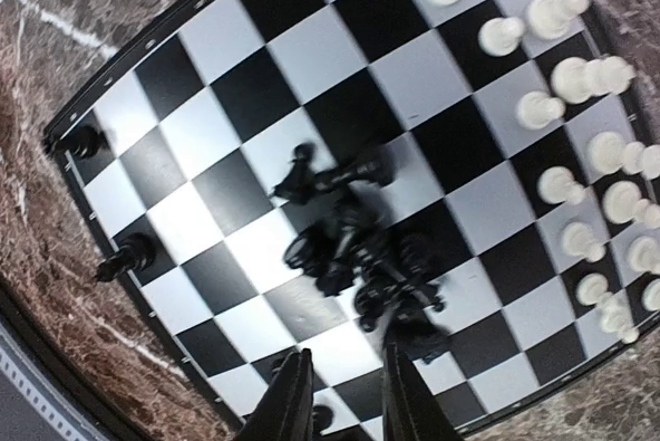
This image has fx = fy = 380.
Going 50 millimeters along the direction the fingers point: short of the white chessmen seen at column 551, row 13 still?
yes

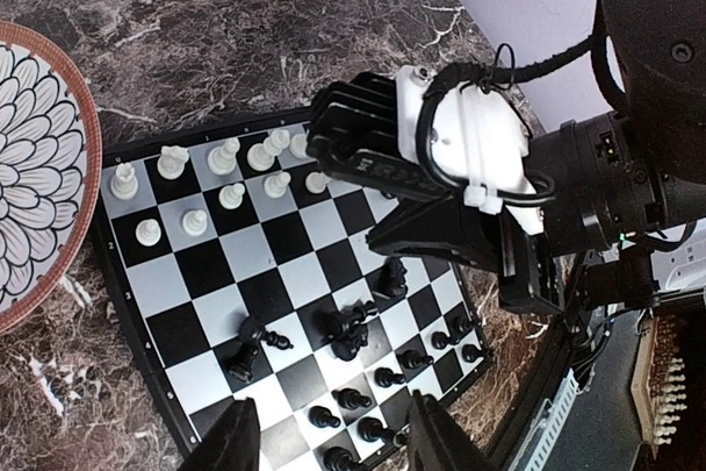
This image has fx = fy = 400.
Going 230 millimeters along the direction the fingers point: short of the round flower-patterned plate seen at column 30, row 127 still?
no

